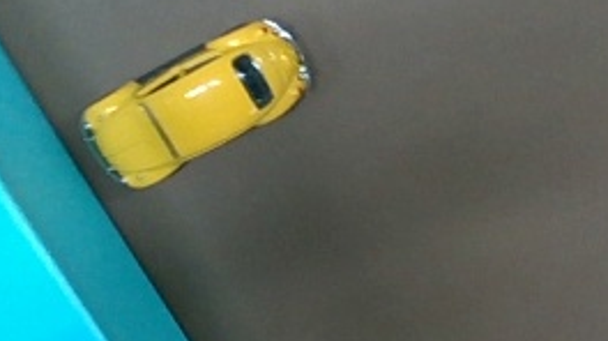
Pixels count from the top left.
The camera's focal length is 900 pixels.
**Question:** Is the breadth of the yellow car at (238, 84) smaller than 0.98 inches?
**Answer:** No.

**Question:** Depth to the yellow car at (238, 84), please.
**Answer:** 0.406 meters.

